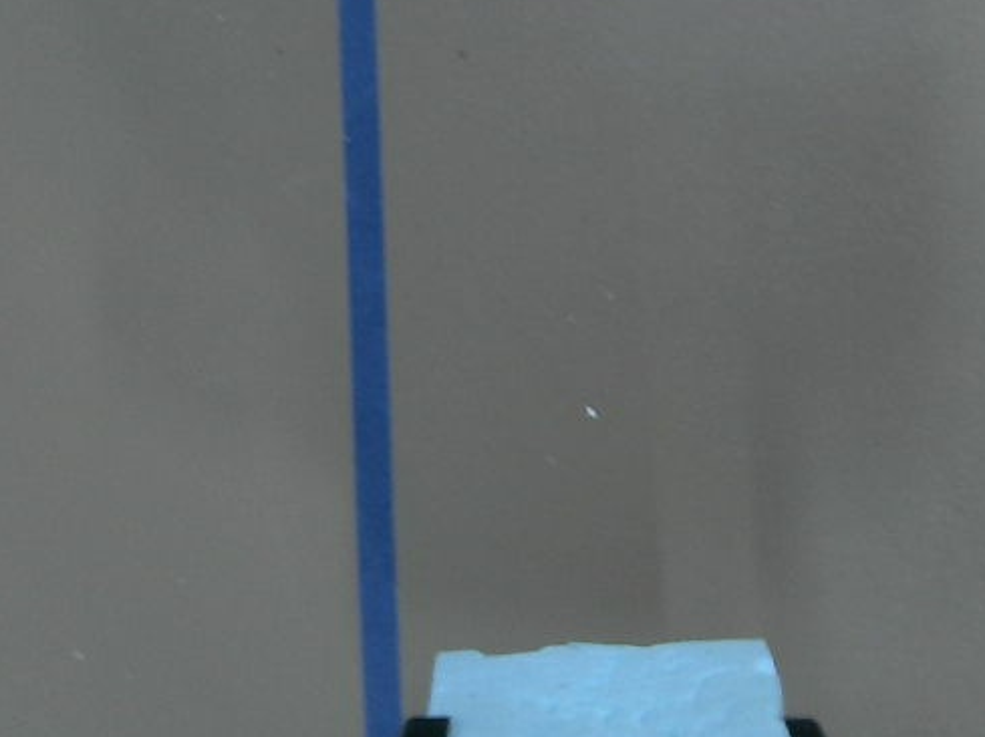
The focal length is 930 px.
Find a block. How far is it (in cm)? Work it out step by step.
Location: (607, 695)
Edge pixels: (432, 691), (780, 691)
Size in pixels = 780 − 432 = 348 px
True size ≈ 6.0 cm
Distance from the camera = focal length × true size ÷ size in pixels = 930 × 6.0 ÷ 348 = 16.0 cm
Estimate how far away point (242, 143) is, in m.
0.246
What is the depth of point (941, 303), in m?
0.221
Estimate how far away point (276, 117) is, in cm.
24.5
